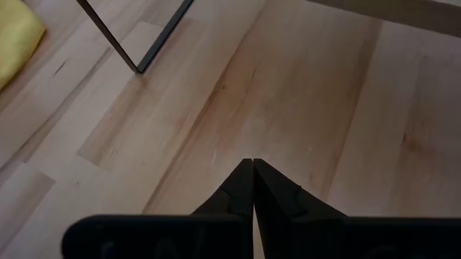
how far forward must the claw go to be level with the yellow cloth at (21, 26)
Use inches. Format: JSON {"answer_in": 8.3}
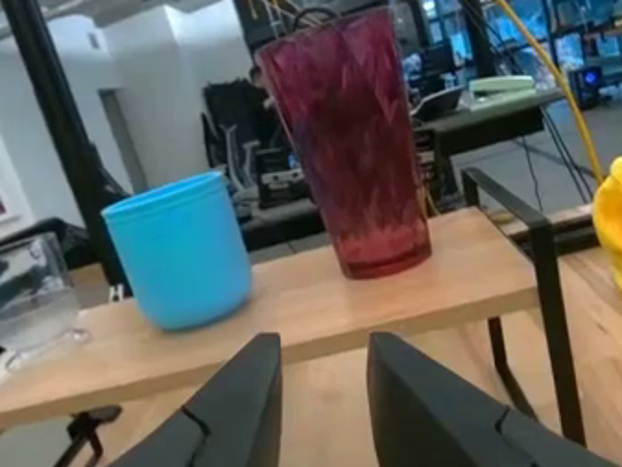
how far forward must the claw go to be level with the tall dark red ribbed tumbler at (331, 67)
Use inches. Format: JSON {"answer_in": 10.8}
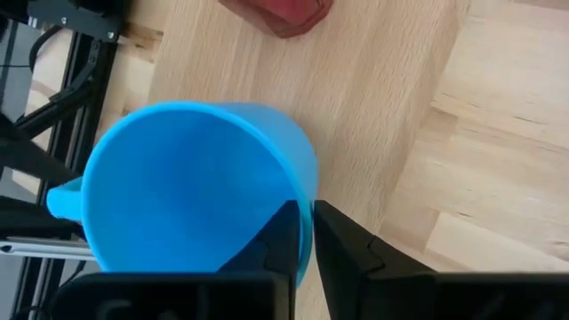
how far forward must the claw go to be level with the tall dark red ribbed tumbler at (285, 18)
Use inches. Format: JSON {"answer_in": 3.1}
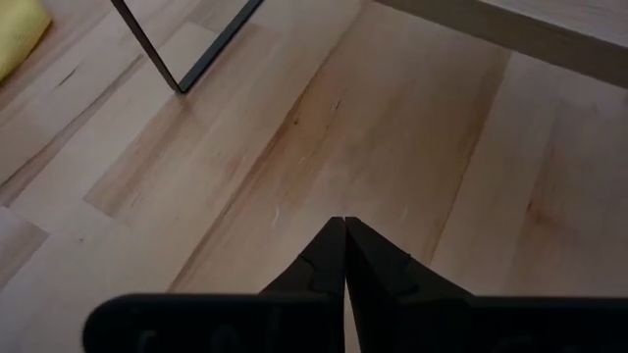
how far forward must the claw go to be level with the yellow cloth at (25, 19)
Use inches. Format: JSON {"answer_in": 8.1}
